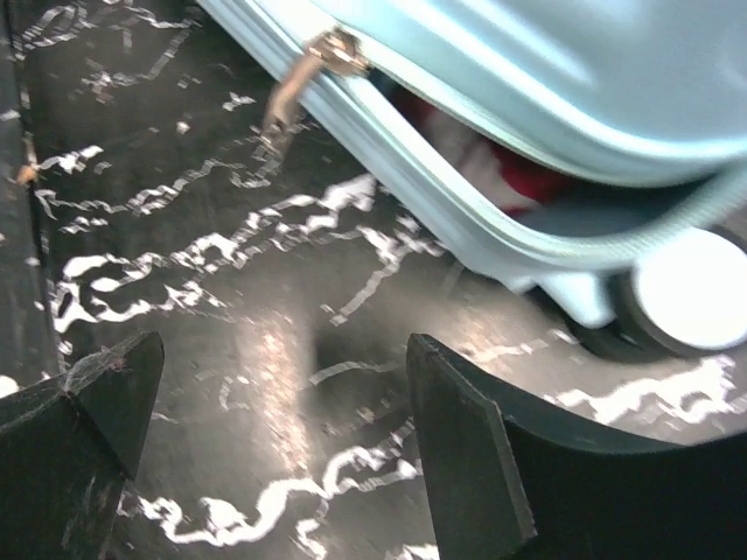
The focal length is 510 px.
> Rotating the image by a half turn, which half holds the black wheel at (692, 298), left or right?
left
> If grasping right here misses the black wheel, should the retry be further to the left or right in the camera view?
right
